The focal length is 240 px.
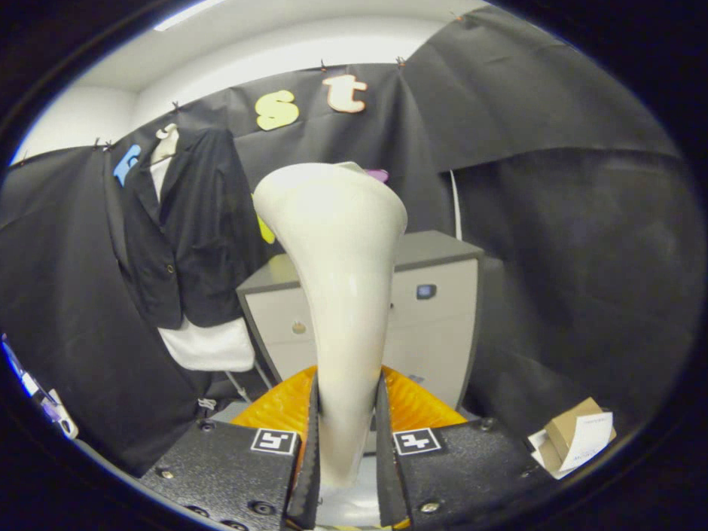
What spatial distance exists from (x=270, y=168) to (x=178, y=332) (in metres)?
0.817

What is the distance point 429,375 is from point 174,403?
60.06 inches

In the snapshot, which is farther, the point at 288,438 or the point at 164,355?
the point at 164,355

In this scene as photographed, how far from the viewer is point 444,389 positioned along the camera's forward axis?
1.953 feet

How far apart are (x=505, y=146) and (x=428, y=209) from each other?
510mm

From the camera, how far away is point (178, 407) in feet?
3.087

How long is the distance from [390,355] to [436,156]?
2.915 feet

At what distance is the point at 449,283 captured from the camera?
0.493 meters

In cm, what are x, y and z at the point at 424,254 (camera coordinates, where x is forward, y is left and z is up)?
(52.5, -15.7, 2.7)

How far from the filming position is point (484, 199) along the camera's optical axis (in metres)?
0.780

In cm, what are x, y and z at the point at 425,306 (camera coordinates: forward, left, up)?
(50.8, -15.7, -10.3)

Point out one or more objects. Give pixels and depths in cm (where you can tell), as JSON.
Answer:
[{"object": "white shirt", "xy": [208, 343], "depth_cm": 56.9}, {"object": "black jacket", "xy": [194, 229], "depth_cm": 53.2}, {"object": "cream-white garment steamer", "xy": [339, 267]}, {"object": "grey cabinet", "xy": [443, 312], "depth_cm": 51.4}]

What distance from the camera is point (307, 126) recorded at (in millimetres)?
904

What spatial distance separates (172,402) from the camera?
0.925 meters

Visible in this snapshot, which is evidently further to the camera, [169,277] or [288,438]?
[169,277]

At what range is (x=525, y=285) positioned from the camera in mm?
686

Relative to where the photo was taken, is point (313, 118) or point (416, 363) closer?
point (416, 363)

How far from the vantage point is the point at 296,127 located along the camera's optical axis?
901mm
